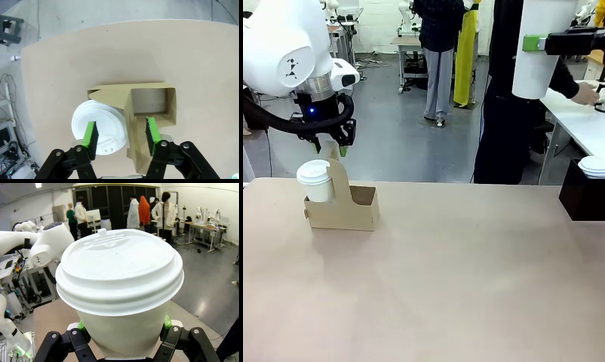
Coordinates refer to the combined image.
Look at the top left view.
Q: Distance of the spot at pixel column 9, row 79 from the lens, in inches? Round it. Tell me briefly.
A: The spot at pixel column 9, row 79 lies at roughly 54 in from the camera.
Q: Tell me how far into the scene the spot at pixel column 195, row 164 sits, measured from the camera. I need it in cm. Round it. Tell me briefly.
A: The spot at pixel column 195, row 164 has a depth from the camera of 7 cm.
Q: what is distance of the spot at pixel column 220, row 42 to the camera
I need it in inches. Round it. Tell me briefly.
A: The camera is separated from the spot at pixel column 220, row 42 by 12 in.
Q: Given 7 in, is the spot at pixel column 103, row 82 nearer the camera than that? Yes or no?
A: No.
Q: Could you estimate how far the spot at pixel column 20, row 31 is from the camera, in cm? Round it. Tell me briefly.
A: The camera is separated from the spot at pixel column 20, row 31 by 131 cm.
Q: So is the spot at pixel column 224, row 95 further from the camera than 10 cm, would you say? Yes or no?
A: Yes.
